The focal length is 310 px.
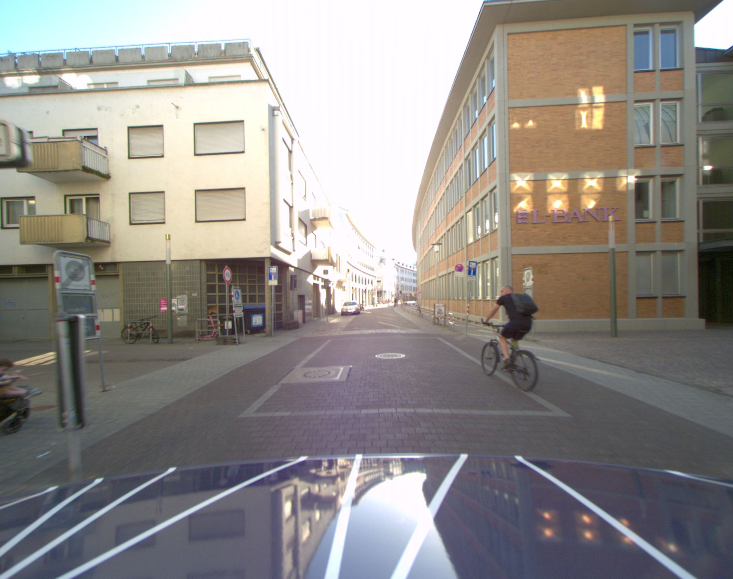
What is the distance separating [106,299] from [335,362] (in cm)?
1360

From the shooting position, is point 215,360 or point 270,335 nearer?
point 215,360

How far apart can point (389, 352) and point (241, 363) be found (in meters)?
4.35

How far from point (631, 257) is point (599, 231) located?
1713mm

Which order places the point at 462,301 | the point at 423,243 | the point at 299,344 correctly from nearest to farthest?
1. the point at 299,344
2. the point at 462,301
3. the point at 423,243

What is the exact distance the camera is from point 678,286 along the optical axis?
44.7 ft

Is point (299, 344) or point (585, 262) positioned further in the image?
point (585, 262)

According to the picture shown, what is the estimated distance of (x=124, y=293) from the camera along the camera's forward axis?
46.9 ft

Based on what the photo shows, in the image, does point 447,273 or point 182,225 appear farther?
point 447,273

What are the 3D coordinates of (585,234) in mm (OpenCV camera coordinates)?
(9368, -2341, 13675)

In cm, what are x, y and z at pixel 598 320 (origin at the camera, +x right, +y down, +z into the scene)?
(997, 134, 1361)

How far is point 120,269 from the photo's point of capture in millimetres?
14292

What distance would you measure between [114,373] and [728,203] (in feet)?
89.8

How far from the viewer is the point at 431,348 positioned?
1060 centimetres

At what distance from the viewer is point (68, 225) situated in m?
13.0

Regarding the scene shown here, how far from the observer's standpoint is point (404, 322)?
22163 mm

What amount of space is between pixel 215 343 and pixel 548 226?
49.6ft

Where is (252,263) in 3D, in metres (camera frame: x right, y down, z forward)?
(-5.93, -1.34, 15.95)

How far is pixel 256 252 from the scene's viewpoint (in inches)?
553

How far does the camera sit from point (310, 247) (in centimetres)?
2237

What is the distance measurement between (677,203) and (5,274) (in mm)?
31371

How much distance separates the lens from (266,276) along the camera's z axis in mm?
16514

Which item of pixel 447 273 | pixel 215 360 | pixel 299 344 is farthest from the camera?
pixel 447 273
